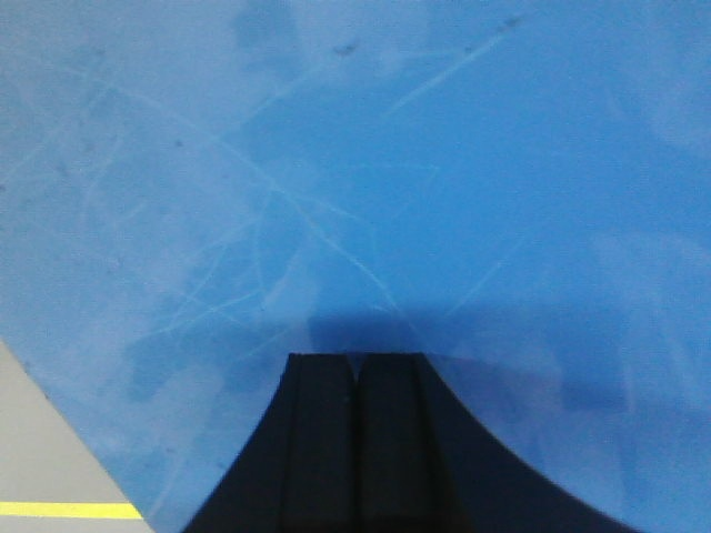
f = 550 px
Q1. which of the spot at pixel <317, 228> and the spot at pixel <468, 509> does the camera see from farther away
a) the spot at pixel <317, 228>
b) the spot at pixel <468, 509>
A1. a

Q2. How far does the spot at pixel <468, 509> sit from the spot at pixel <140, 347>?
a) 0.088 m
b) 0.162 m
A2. a

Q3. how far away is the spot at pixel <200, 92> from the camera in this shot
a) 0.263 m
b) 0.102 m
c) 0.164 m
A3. b

